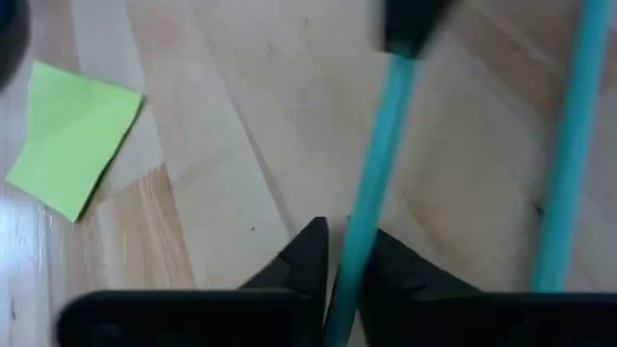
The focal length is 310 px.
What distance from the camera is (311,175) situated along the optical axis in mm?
120

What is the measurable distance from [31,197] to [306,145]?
0.163m

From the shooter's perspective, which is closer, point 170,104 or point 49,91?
point 170,104

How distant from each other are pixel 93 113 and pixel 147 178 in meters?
0.061

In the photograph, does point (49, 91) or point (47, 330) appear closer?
point (47, 330)

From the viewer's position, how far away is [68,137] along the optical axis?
0.568ft

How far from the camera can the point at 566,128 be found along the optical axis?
9.5 centimetres

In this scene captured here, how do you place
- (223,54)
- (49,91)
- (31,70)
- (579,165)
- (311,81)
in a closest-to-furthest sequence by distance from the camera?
(579,165), (311,81), (223,54), (49,91), (31,70)

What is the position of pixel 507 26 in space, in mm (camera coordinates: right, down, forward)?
(72, -55, 113)

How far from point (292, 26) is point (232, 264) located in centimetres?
11.1

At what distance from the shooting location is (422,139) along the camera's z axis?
0.110m

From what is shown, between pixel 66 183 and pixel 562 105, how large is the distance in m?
0.222

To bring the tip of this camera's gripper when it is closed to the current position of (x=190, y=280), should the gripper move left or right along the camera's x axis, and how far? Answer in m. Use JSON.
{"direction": "left", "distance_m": 0.058}

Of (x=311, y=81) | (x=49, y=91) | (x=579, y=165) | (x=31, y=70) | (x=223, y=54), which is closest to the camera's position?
(x=579, y=165)

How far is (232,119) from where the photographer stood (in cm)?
14.2

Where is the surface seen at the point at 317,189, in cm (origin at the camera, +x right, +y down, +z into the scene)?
(0.3, 0.5, 11.8)

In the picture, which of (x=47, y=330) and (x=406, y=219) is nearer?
(x=406, y=219)

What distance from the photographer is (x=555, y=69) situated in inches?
4.05

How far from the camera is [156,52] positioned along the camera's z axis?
0.574ft

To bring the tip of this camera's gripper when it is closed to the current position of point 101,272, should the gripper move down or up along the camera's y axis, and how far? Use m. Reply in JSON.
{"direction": "down", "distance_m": 0.024}

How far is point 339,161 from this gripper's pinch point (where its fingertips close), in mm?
26

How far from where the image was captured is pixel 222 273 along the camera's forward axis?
12.0 cm

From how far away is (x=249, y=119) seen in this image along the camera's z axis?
5.46 inches

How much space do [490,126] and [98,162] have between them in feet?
0.587

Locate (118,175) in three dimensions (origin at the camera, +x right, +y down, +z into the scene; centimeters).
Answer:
(-9.6, 0.0, 15.5)

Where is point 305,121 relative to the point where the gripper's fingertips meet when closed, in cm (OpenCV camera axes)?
(-1.2, -4.1, 1.9)

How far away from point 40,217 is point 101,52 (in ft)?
0.341
